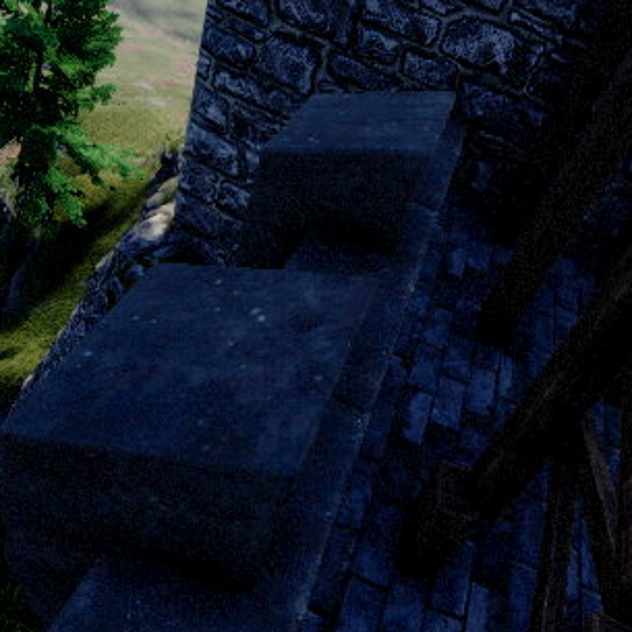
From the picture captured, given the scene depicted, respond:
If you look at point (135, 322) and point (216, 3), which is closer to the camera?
point (135, 322)

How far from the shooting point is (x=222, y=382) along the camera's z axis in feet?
9.64

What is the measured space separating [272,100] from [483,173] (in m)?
2.99

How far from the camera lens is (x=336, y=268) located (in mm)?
5084

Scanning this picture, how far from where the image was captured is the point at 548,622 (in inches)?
110

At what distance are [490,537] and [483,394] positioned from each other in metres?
1.46

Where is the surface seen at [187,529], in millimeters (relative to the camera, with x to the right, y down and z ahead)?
(-539, 908, 2919)

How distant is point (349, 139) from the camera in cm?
507

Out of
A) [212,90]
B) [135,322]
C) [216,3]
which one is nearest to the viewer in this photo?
[135,322]

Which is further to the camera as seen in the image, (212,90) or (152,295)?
(212,90)

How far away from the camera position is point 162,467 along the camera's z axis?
269cm

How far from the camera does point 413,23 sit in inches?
300

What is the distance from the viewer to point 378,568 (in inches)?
179

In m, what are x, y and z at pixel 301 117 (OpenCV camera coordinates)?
(-0.11, -1.70, 5.62)

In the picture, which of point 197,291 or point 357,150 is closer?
point 197,291

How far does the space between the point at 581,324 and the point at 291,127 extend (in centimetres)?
305

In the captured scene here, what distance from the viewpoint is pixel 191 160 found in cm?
1003

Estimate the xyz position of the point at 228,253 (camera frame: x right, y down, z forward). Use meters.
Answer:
(-1.36, -1.01, 10.73)

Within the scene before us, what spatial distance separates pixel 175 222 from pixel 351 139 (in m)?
6.39

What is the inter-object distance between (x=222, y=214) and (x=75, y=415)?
303 inches

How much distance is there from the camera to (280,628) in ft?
10.0

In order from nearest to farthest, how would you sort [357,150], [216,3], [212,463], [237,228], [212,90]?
[212,463] → [357,150] → [216,3] → [212,90] → [237,228]

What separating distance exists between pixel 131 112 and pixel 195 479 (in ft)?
83.1
